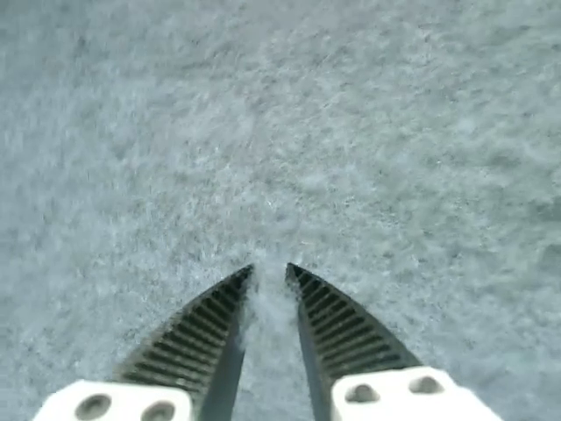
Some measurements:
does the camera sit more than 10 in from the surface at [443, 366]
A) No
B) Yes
A
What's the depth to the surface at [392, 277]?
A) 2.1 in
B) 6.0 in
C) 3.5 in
B
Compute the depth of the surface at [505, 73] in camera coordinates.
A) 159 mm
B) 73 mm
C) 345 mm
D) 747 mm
A
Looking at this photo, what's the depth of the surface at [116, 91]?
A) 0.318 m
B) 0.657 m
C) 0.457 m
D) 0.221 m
D
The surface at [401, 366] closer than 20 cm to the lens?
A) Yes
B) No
A
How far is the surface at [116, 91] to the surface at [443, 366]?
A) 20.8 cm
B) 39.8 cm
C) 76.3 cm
A
